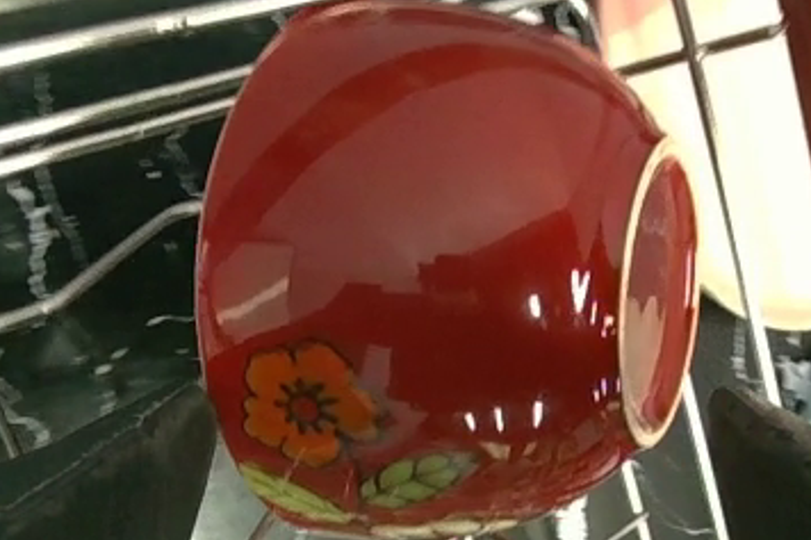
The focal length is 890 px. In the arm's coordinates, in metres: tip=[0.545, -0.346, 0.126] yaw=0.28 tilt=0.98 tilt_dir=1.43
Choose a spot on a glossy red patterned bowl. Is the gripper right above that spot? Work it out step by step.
Glossy red patterned bowl: at (418, 270)
Going straight down, the gripper lands at: (454, 403)
Gap right in the image ~ -0.017 m
Gap up in the image ~ 0.021 m
Image right, in the arm's axes = (cos(yaw), sin(yaw)) = (cos(0.28), sin(0.28)) = (0.961, 0.276)
Image up, in the arm's axes = (-sin(yaw), cos(yaw)) = (-0.276, 0.961)
Move = gap right * image right + gap up * image up = -0.017 * (0.961, 0.276) + 0.021 * (-0.276, 0.961) = (-0.022, 0.015) m
Target = tip + move = (0.545, -0.346) + (-0.022, 0.015) = (0.523, -0.331) m
Distance to move = sqrt((-0.022)**2 + 0.015**2) = 0.027 m
Lined up (within 0.02 m)? 0.027 >= 0.02, so no
